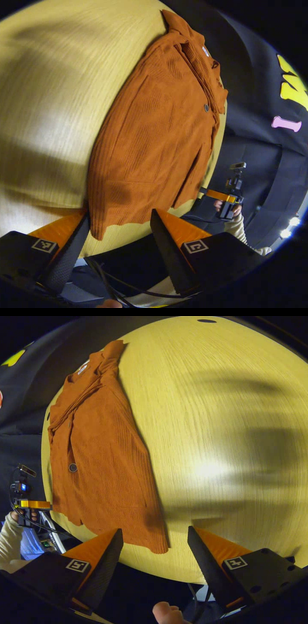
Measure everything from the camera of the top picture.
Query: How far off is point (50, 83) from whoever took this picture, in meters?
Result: 0.070 metres
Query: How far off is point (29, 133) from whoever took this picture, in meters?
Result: 0.071 metres
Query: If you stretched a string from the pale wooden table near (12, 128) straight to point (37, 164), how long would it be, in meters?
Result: 0.042 metres
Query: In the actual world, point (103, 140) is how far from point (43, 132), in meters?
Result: 0.059 metres
